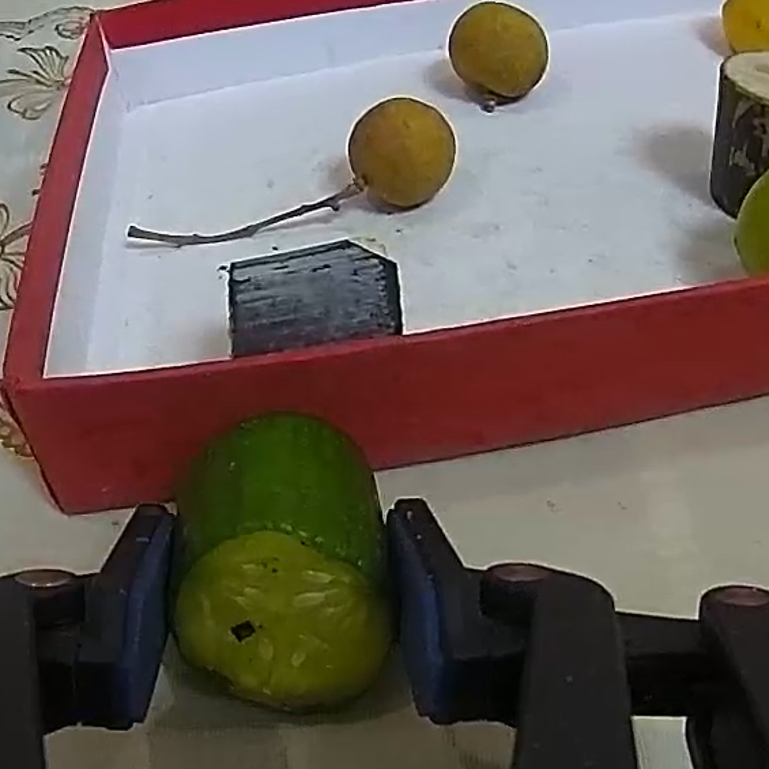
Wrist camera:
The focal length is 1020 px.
Tearing strips off a print of this image starting at its top, which of the thin twig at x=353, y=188 or the cut green fruit at x=276, y=618 is torn away first?
the thin twig
Rebuilding this photo as paper cutout layers, should the thin twig be placed behind the cut green fruit at x=276, y=618?
yes
Cropping slivers off the image's upper edge, which object is lost sooner, the thin twig or the cut green fruit at x=276, y=618?
the thin twig
